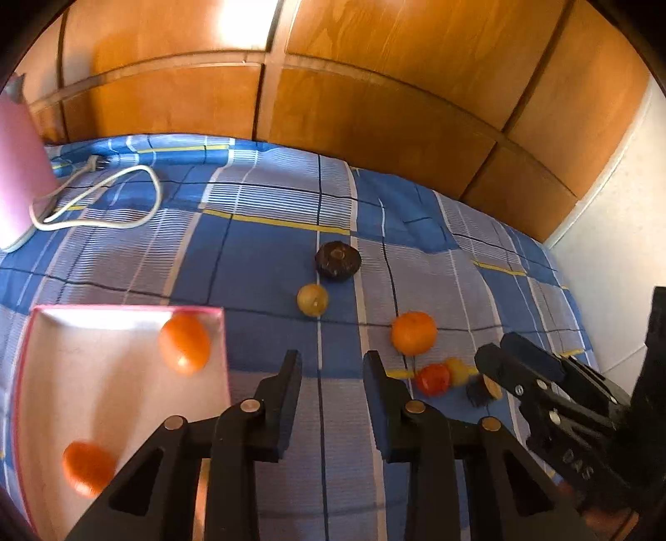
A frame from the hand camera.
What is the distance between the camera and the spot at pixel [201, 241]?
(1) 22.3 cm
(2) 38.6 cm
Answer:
1
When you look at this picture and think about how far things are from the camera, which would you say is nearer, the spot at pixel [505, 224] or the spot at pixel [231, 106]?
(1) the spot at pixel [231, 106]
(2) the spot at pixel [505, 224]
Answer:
1
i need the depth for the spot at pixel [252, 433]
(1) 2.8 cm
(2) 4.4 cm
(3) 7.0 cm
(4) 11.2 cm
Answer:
3
